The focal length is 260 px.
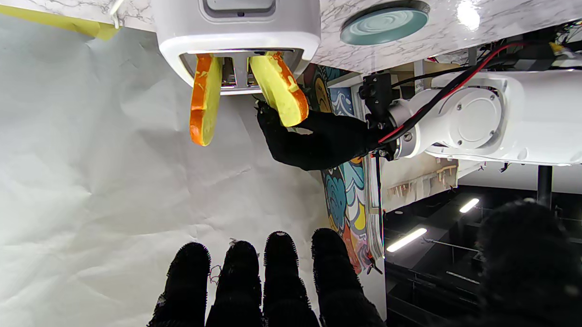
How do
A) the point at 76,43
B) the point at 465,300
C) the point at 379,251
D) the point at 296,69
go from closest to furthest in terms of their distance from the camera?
the point at 296,69, the point at 76,43, the point at 379,251, the point at 465,300

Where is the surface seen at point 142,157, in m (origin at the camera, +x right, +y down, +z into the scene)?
(-0.455, -0.019, 0.792)

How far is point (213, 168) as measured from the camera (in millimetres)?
897

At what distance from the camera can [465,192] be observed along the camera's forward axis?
4988 mm

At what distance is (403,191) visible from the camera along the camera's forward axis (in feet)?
9.350

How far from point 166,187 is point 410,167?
8.896 ft

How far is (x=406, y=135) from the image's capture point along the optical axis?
32.9 centimetres

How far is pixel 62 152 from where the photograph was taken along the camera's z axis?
643 millimetres

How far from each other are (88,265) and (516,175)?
5521 mm

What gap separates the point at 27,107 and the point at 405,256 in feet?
13.857

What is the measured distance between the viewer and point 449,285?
3017 millimetres

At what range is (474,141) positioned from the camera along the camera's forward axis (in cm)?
33.2

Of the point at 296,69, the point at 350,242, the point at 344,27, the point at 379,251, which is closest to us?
the point at 296,69

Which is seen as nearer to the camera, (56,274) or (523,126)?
(523,126)

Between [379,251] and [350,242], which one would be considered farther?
[379,251]

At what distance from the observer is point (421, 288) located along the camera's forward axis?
126.81 inches

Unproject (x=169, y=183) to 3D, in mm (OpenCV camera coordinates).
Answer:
(-381, 63, 811)

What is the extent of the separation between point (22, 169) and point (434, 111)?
82.6 cm

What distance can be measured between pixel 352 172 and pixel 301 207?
0.415 m

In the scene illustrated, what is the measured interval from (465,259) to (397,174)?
1.928 metres

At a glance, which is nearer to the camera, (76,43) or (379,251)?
(76,43)

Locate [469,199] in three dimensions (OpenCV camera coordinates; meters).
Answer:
(3.268, 0.657, 4.799)

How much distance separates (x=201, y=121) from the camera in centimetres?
24.0
